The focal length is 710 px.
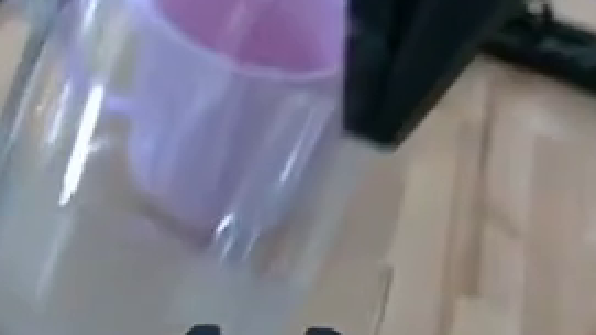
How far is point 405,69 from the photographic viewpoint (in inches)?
5.59

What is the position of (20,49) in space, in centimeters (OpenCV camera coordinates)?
(-21.6, -9.2, 53.9)

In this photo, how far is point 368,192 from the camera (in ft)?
1.788

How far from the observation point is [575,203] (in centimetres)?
58.9

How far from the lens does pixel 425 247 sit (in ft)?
1.715

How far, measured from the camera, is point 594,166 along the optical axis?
24.57 inches

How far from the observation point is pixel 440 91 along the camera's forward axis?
144mm

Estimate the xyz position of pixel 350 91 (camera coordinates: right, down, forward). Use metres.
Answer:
(0.010, -0.015, 0.146)

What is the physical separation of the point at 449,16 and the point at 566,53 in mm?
583

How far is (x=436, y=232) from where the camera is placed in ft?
1.757

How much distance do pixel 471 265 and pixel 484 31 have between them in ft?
1.315

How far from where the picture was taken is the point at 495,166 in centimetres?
59.8

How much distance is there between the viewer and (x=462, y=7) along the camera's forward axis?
0.137 metres

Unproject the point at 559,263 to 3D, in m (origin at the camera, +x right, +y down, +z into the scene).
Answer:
(0.188, 0.071, 0.544)
